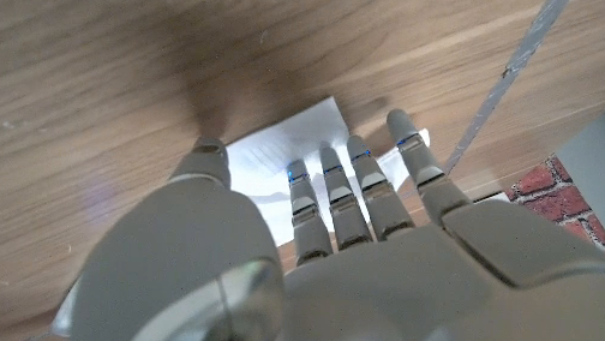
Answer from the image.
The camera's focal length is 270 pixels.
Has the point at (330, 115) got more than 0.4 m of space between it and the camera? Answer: No.
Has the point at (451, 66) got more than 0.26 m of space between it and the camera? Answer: No.
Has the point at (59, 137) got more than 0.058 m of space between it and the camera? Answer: Yes.
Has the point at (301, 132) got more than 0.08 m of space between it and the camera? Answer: Yes.
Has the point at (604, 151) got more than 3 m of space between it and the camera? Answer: No.
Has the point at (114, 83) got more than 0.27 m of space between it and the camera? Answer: No.
